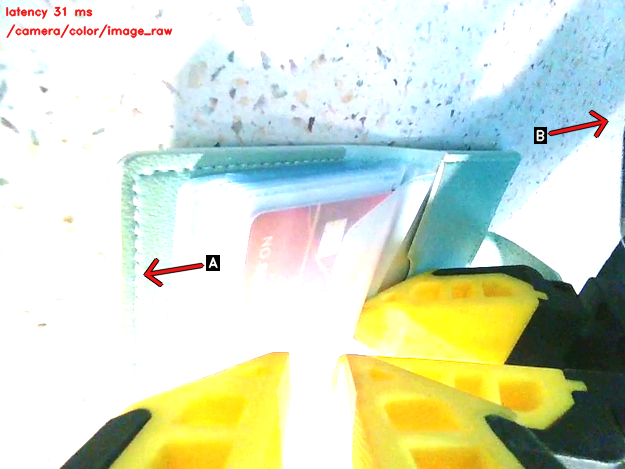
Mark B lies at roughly twenty-three centimetres from the camera.
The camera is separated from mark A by eight centimetres.
